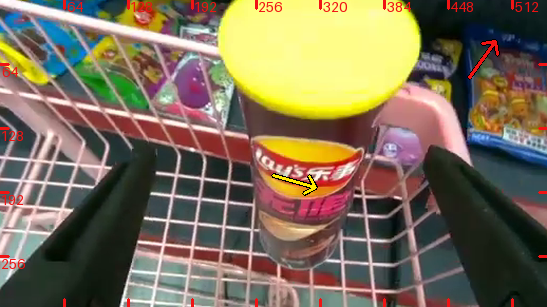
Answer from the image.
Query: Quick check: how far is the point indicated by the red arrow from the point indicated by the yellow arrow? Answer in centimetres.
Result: 55.5 centimetres
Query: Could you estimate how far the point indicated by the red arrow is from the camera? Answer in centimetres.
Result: 55.0 centimetres
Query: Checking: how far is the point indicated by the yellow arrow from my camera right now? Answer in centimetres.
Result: 14.7 centimetres
